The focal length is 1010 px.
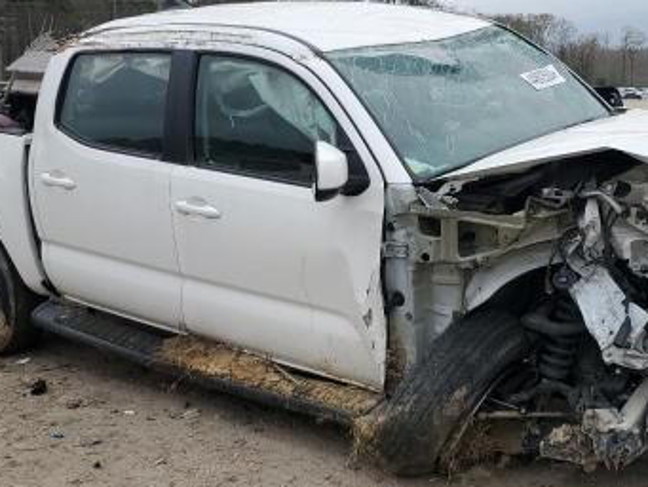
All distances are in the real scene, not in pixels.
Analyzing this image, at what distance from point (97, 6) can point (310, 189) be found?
55.2 metres

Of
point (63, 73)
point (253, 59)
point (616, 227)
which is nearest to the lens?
point (616, 227)

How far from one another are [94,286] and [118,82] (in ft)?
3.47

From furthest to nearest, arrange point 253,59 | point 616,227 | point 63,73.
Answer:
point 63,73
point 253,59
point 616,227

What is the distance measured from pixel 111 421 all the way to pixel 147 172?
1.27 metres

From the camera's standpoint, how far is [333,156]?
3868 mm

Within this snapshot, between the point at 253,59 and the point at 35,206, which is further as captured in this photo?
the point at 35,206

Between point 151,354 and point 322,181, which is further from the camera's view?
point 151,354

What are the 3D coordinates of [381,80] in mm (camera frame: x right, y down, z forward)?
(248, -700, 4383)

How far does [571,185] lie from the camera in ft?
11.9

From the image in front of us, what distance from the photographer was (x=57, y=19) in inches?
1991

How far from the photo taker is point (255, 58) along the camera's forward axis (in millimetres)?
4511

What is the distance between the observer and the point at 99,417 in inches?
203

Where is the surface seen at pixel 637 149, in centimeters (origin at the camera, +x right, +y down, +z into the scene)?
(107, -32, 341)

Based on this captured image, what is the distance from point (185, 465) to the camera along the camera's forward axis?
4514 millimetres

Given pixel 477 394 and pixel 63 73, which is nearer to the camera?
pixel 477 394

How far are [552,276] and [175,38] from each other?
7.29 ft

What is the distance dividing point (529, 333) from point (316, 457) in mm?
1188

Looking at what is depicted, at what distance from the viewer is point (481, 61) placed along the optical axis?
4885 mm

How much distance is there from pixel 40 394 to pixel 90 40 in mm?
1907

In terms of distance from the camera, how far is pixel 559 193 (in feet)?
11.8

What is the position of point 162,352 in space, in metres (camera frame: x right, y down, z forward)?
(-0.79, 0.54, 5.01)

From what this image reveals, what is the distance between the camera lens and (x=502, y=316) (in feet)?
13.0
